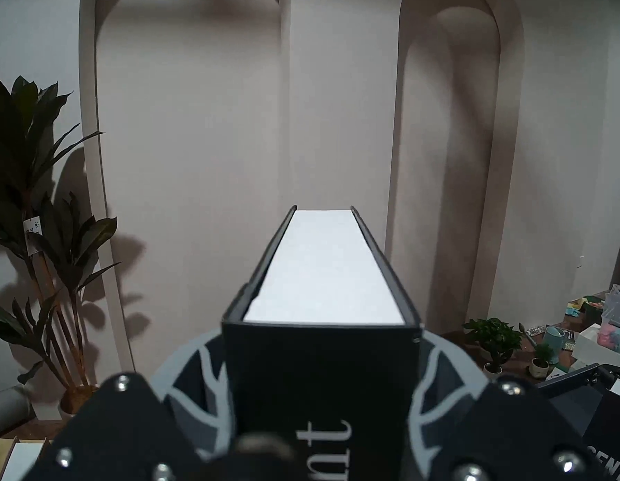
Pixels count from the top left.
Input: I need to know: is the surface at (330, 431) over 0.2 m from the camera? Write 1 for yes and 0 for no.
Output: 0
Input: Is it the surface at (185, 325) or the surface at (105, 223) that's farther from the camera? Reply in plain English.
Output: That would be the surface at (185, 325).
Input: Depth reading at the surface at (535, 56)? Reply in plain English.
Output: About 1.60 m from the camera.
